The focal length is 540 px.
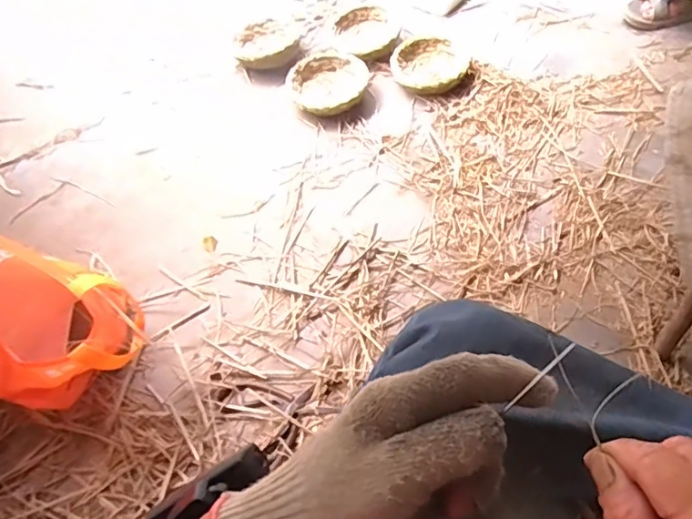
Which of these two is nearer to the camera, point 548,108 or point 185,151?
point 548,108

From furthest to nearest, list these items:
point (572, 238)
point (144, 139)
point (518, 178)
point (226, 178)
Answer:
point (144, 139)
point (226, 178)
point (518, 178)
point (572, 238)

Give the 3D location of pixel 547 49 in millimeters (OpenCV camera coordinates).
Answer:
(502, -523, 1287)

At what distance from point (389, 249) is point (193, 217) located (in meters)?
0.416

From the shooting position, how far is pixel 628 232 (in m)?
0.942

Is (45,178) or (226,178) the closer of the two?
(226,178)

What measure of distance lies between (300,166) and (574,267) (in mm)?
617

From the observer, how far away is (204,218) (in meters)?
1.145

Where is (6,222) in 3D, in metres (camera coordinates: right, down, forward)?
(-0.739, -0.082, 1.310)

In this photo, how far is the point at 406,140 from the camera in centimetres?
118.8

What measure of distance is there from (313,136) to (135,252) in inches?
17.64

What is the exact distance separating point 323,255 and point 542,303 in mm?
416

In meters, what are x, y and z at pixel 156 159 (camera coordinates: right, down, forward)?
(-0.422, -0.226, 1.293)

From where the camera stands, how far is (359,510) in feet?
0.790

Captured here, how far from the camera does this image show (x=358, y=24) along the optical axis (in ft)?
4.543

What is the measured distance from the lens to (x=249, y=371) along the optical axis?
945mm

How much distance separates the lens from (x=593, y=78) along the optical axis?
119.5 centimetres

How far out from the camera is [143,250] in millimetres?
1163

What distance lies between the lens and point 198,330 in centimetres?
102.0

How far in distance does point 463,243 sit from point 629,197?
339 millimetres

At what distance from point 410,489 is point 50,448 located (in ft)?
2.870

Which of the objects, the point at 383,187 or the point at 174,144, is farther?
the point at 174,144

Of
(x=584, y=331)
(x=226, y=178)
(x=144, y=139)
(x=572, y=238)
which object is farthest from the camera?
(x=144, y=139)
